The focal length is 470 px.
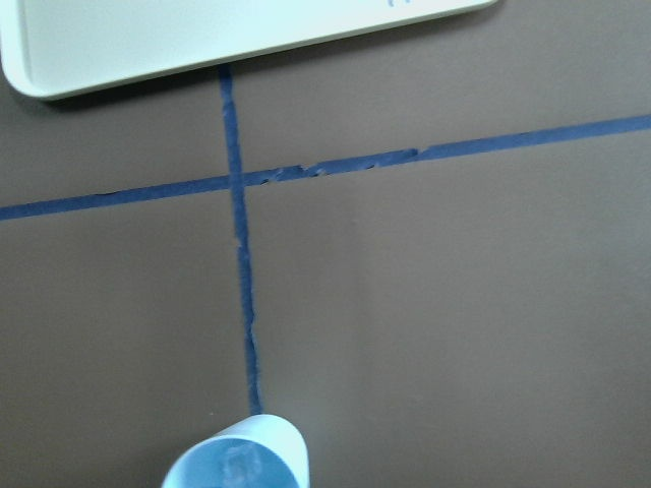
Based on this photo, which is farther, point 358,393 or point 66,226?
point 66,226

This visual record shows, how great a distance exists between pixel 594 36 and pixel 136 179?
0.340 m

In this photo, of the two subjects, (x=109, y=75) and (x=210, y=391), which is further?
(x=109, y=75)

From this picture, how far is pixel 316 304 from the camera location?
324 millimetres

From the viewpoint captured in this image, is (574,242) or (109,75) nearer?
(574,242)

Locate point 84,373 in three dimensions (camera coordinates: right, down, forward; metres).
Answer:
(-0.171, 0.093, 0.331)

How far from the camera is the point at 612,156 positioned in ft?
1.047

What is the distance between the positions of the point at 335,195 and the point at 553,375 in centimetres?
18.9

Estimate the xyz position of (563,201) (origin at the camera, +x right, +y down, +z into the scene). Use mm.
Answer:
(160, -28, 319)

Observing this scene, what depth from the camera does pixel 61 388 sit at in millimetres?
331

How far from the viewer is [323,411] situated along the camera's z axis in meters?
0.318

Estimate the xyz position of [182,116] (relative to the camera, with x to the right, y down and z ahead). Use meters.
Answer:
(-0.105, -0.092, 0.343)

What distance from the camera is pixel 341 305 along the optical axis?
323 mm

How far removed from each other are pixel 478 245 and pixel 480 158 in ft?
0.199

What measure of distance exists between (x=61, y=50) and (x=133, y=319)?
8.26 inches

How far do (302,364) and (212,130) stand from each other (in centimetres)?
17.8

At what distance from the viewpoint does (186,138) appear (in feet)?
1.120

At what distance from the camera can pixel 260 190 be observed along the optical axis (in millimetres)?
334

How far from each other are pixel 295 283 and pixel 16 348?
207mm

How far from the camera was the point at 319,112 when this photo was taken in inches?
13.22

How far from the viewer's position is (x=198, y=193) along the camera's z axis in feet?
1.106
